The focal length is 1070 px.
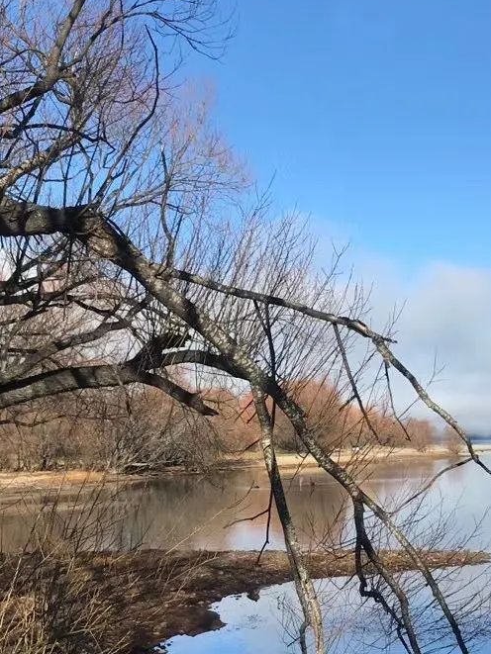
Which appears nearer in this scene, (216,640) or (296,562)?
(296,562)

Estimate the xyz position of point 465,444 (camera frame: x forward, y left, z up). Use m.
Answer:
(3.79, -0.79, -0.42)

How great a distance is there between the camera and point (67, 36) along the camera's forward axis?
267 inches

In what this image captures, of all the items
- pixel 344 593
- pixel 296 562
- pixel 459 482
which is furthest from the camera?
pixel 459 482

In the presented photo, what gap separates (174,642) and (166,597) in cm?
66

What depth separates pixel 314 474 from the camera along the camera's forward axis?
32302mm

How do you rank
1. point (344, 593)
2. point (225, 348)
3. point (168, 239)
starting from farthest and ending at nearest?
point (344, 593), point (168, 239), point (225, 348)

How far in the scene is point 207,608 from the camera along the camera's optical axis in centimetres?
1729

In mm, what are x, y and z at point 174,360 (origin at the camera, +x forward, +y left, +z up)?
(6362, 419, -204)

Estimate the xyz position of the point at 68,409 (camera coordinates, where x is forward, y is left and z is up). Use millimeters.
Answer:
(12590, 2075, -973)

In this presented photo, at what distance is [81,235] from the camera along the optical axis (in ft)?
15.9

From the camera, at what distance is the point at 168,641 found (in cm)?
1471

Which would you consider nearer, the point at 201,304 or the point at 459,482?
the point at 201,304

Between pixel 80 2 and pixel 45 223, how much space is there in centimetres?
239

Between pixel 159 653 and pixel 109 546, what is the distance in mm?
1557

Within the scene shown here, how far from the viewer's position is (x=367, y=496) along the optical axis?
3457 millimetres

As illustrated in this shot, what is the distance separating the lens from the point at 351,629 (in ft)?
43.9

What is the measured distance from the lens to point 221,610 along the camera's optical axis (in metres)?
17.5

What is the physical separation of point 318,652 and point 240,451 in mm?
4823

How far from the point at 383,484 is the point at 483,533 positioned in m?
10.7

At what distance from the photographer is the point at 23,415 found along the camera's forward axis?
41.9ft

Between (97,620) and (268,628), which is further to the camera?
(268,628)

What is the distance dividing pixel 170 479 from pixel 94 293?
11.2 meters
